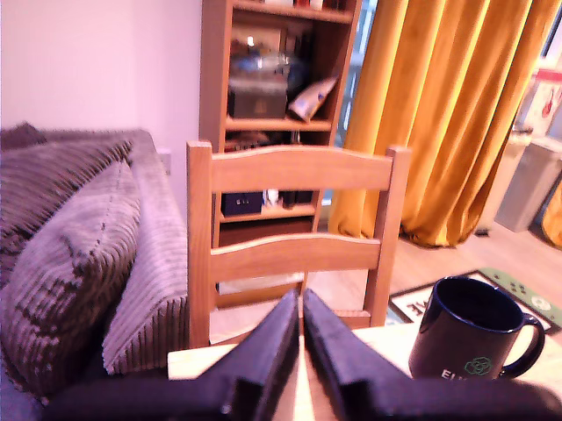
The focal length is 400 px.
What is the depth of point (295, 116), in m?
1.287
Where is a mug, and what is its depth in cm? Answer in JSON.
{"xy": [471, 326], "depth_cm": 34.5}
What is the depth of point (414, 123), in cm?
169.8
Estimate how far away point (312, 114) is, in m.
1.261
